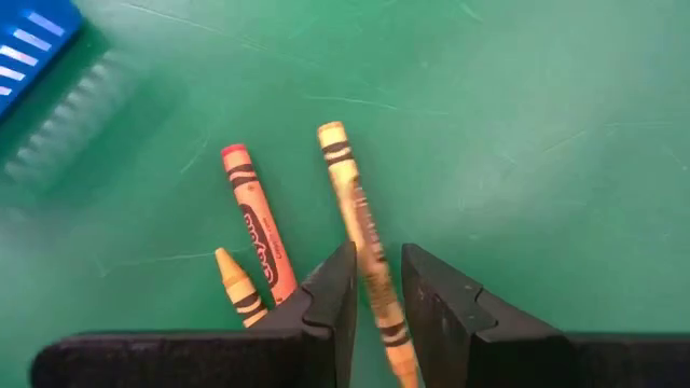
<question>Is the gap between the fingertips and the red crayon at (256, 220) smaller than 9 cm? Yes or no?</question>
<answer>Yes</answer>
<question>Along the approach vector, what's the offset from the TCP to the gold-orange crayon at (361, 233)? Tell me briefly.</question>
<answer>Looks like 0.6 cm.</answer>
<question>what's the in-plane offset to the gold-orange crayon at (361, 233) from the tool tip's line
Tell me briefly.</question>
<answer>I'd say 0.6 cm left and 0.6 cm up.</answer>
